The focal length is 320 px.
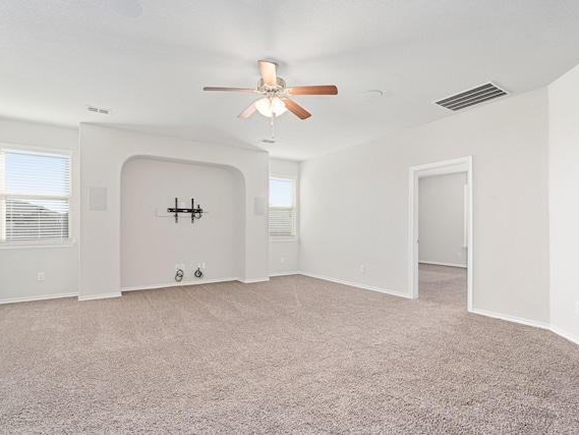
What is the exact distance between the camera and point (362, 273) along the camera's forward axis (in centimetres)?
597

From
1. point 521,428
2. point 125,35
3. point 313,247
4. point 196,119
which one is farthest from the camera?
point 313,247

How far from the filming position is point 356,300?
5.01 meters

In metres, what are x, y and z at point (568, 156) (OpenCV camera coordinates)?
(2.88, -0.63, 3.33)

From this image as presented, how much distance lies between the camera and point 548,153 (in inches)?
142

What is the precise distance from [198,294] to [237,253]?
1554mm

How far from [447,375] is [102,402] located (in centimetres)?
248

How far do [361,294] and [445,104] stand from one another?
309 centimetres

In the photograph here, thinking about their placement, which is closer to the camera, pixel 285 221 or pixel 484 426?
pixel 484 426

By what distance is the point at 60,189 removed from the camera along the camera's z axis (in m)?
5.23

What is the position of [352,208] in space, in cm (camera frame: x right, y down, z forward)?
(122, -18, 622)

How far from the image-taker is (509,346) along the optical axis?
3.08 m

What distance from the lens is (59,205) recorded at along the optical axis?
5221 millimetres

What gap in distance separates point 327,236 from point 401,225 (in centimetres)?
193

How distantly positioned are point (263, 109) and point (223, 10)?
3.46 feet

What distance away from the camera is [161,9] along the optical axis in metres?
2.30

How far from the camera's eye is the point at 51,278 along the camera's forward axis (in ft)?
16.8

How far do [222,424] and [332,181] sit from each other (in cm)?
539

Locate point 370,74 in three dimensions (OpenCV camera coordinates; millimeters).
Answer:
(832, -1456, 3294)

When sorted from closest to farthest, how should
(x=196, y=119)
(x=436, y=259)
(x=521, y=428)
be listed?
1. (x=521, y=428)
2. (x=196, y=119)
3. (x=436, y=259)

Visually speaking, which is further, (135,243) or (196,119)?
(135,243)

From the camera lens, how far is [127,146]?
5.25 metres
